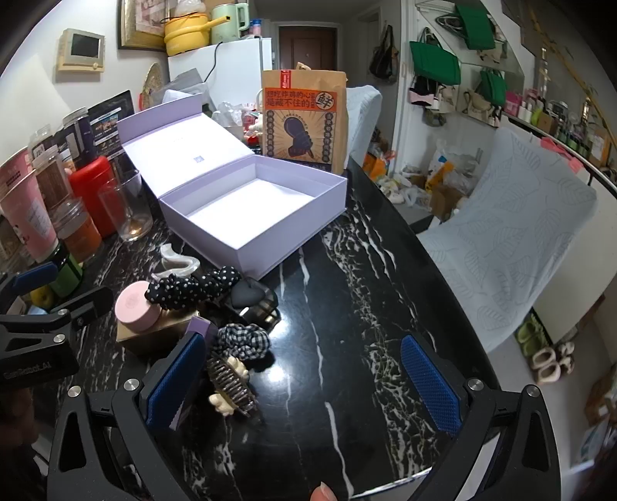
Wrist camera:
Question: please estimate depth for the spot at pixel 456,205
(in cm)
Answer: The spot at pixel 456,205 sits about 140.7 cm away.

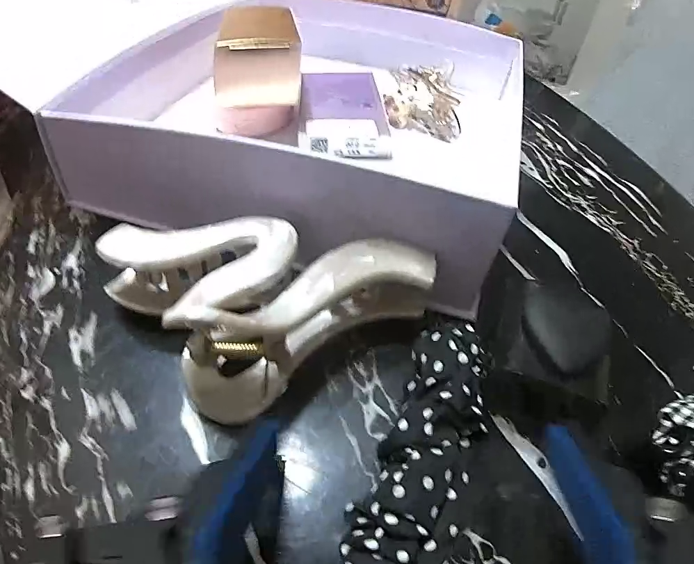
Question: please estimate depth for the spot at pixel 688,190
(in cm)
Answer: The spot at pixel 688,190 sits about 57.6 cm away.

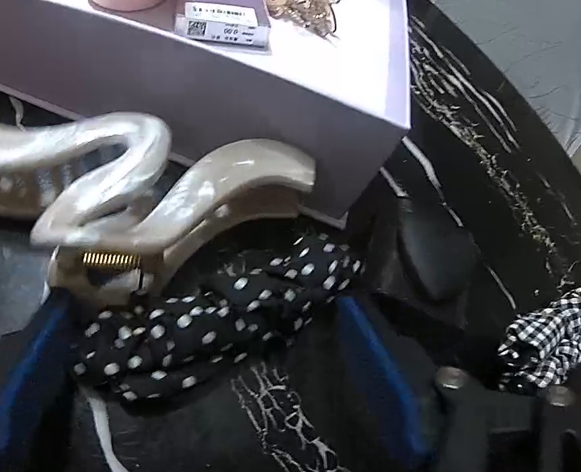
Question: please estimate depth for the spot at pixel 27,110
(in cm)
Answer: The spot at pixel 27,110 sits about 14.5 cm away.

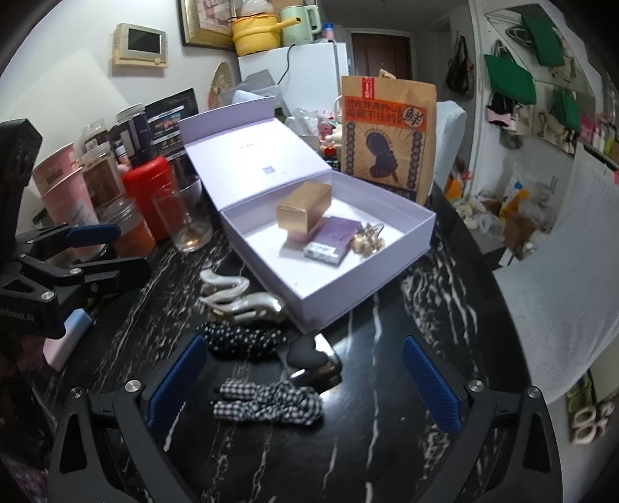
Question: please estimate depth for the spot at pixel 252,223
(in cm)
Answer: The spot at pixel 252,223 sits about 37.8 cm away.

